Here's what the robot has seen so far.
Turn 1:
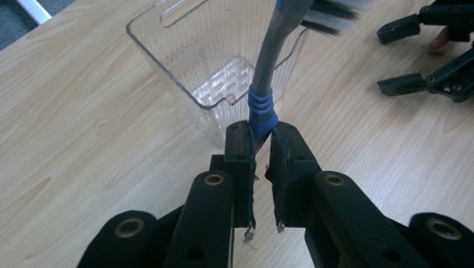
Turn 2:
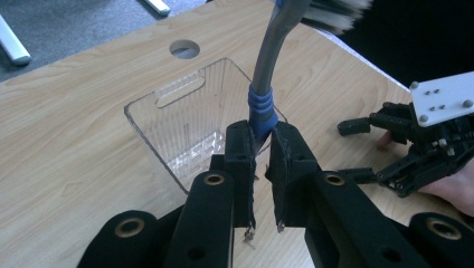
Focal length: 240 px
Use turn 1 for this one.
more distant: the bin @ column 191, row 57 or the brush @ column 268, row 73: the bin
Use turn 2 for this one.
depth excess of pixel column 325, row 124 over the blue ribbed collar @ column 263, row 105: 10 inches
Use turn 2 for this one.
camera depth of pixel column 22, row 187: 10 inches
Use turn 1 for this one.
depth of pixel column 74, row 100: 11 inches
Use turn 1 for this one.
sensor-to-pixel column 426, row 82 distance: 9 inches
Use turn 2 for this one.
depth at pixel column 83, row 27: 51 inches
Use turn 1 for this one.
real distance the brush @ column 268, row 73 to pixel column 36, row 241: 11 inches
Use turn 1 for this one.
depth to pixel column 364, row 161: 10 inches
